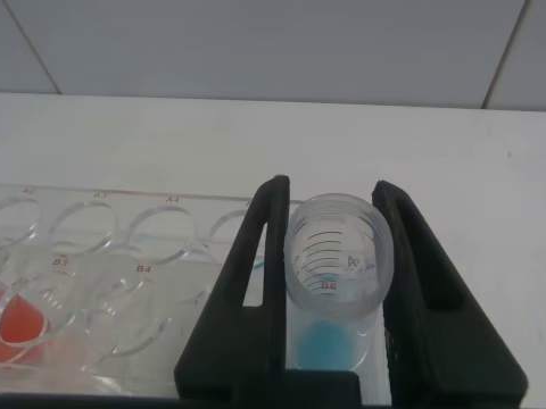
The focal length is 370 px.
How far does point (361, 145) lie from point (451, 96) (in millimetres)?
95

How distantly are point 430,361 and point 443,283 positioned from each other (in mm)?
22

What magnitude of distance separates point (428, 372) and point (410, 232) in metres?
0.039

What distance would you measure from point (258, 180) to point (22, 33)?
249 millimetres

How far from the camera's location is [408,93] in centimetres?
31.3

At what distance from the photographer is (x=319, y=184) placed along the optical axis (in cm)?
27.2

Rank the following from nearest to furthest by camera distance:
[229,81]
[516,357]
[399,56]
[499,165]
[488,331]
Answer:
[488,331] → [516,357] → [499,165] → [399,56] → [229,81]

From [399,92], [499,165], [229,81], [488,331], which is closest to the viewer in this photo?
[488,331]

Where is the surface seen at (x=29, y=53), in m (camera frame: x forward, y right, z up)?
(0.350, -0.220, 0.136)

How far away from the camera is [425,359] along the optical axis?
66 mm

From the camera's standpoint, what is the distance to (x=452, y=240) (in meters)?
0.228

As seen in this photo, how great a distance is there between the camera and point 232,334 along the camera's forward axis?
7.2 cm

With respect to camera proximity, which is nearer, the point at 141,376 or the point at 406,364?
the point at 406,364

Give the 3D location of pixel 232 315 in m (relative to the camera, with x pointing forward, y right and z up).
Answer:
(0.076, -0.008, -0.023)

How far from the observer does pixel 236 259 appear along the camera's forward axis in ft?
0.295

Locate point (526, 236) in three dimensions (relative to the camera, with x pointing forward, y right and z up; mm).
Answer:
(224, 163, -21)

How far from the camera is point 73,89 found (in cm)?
37.1

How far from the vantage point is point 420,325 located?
72 millimetres

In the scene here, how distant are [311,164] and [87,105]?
9.09 inches

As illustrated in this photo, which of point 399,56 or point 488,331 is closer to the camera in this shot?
point 488,331

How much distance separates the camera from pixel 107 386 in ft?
0.624

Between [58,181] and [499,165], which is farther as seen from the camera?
[58,181]

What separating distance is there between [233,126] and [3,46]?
22.1 centimetres
